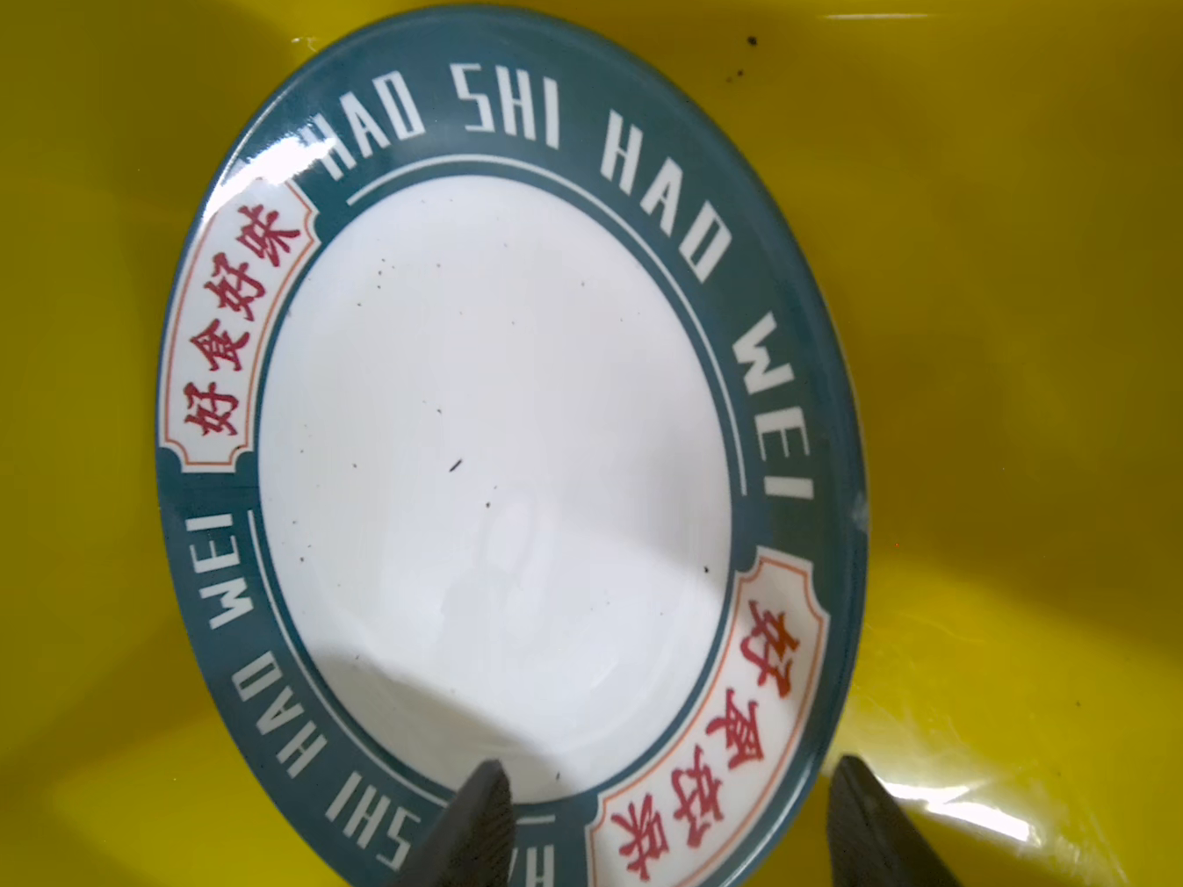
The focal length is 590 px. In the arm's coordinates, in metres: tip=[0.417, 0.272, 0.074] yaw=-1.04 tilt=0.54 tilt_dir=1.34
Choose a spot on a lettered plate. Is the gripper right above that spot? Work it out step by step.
Lettered plate: at (512, 480)
Going straight down, the gripper lands at: (722, 697)
Offset right in the image ≈ -0.057 m
Offset up in the image ≈ 0.038 m
Image right, in the arm's axes = (cos(yaw), sin(yaw)) = (cos(-1.04), sin(-1.04)) = (0.506, -0.862)
Image up, in the arm's axes = (-sin(yaw), cos(yaw)) = (0.862, 0.506)
Move = offset right × image right + offset up × image up = -0.057 × (0.506, -0.862) + 0.038 × (0.862, 0.506) = (0.004, 0.068) m
New position = tip + move = (0.417, 0.272) + (0.004, 0.068) = (0.421, 0.340) m
Distance to move = √(0.004² + 0.068²) = 0.068 m
Lined up (within 0.02 m)? 0.068 ≥ 0.02, so no
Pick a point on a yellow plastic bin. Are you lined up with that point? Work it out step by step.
Yellow plastic bin: at (1156, 184)
Going straight down, the gripper lands at: (722, 697)
Offset right in the image ≈ 0.074 m
Offset up in the image ≈ 0.095 m
Image right, in the arm's axes = (cos(yaw), sin(yaw)) = (cos(-1.04), sin(-1.04)) = (0.506, -0.862)
Image up, in the arm's axes = (-sin(yaw), cos(yaw)) = (0.862, 0.506)
Move = offset right × image right + offset up × image up = 0.074 × (0.506, -0.862) + 0.095 × (0.862, 0.506) = (0.119, -0.016) m
New position = tip + move = (0.417, 0.272) + (0.119, -0.016) = (0.536, 0.256) m
Distance to move = √(0.119² + (-0.016)²) = 0.120 m
Lined up (within 0.02 m)? 0.120 ≥ 0.02, so no
